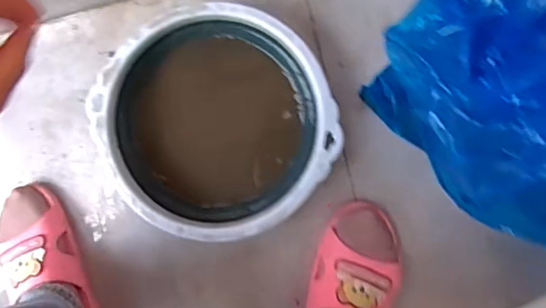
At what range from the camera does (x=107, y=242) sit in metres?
0.591

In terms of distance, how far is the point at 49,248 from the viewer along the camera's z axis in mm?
552

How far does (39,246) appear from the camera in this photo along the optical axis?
55.1 cm

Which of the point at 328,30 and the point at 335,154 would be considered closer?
the point at 335,154

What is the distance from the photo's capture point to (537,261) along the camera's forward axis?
0.558 metres

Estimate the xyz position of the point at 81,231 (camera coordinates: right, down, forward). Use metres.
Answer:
(-0.230, 0.093, 0.596)

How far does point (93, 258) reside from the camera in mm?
596

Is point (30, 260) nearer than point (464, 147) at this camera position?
No

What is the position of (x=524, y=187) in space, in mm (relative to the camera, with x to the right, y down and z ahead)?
(182, 23, 399)

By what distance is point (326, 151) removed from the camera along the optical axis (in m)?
0.503

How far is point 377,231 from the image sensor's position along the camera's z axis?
56.6 centimetres

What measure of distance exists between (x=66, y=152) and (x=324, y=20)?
0.348 metres

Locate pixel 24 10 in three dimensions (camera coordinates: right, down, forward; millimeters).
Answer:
(-150, -86, 288)

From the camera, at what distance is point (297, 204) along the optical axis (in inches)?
19.94

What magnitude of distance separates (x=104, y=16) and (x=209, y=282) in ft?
1.101

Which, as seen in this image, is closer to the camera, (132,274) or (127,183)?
(127,183)

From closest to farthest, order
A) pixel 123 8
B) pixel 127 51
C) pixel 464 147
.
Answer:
pixel 464 147 → pixel 127 51 → pixel 123 8

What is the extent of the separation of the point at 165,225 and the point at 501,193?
298 millimetres

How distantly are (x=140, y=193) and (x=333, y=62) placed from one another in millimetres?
261

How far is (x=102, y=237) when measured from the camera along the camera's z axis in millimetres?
593

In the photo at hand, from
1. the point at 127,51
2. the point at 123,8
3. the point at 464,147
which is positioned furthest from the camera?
the point at 123,8

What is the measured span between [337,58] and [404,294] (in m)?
0.279

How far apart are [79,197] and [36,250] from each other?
81 mm
